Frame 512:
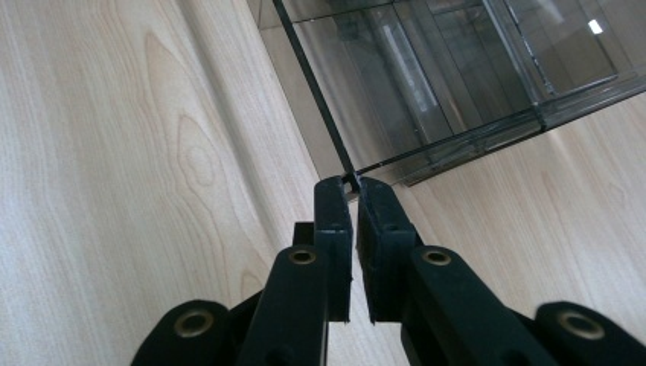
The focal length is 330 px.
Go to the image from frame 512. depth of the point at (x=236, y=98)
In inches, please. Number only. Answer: 8.0
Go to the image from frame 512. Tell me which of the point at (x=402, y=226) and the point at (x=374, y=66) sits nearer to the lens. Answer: point at (x=402, y=226)
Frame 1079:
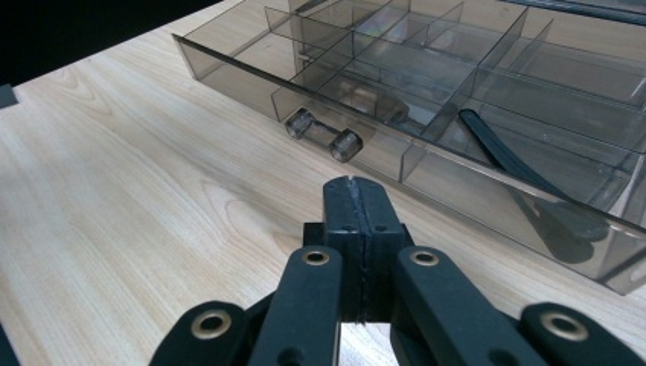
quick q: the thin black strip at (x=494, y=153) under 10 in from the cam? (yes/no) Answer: Yes.
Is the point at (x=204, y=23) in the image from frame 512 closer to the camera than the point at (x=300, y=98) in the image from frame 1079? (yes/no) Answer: No.
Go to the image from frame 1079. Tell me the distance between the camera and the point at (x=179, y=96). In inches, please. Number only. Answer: 12.3
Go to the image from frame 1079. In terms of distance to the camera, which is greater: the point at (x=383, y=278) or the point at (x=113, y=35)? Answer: point at (x=113, y=35)
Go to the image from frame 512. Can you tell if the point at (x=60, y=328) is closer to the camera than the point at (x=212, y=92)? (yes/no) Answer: Yes.
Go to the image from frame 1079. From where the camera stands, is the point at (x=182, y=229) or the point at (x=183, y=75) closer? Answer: point at (x=182, y=229)
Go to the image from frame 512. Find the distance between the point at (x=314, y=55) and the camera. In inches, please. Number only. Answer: 8.8
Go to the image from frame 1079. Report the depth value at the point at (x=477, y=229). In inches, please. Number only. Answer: 7.6
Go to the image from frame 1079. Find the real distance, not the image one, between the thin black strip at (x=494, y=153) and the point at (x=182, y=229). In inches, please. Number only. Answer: 7.0
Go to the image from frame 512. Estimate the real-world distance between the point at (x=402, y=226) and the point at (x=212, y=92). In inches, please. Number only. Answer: 6.5
